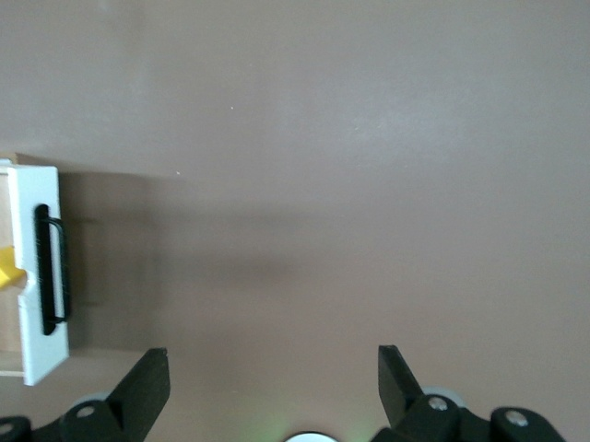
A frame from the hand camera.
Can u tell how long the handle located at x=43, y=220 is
16.7cm
